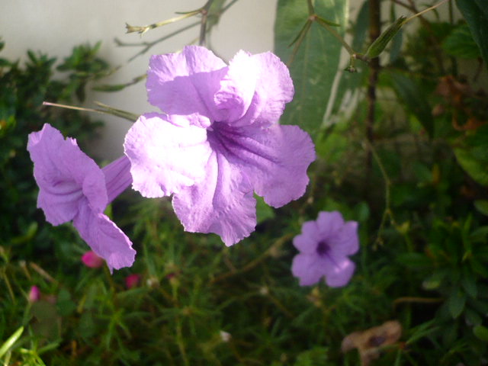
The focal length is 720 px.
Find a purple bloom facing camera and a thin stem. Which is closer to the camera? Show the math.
Purple bloom facing camera: pixel (219, 140), depth ≈ 20.3 cm
Thin stem: pixel (386, 191), depth ≈ 26.1 cm
Depths: 20.3 < 26.1
Answer: purple bloom facing camera
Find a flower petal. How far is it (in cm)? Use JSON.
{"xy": [271, 159], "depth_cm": 20.1}
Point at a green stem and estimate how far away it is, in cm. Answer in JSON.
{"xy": [98, 110], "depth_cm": 19.9}
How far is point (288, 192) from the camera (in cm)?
19.8
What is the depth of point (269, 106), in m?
0.195
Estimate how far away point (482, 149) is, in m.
0.247
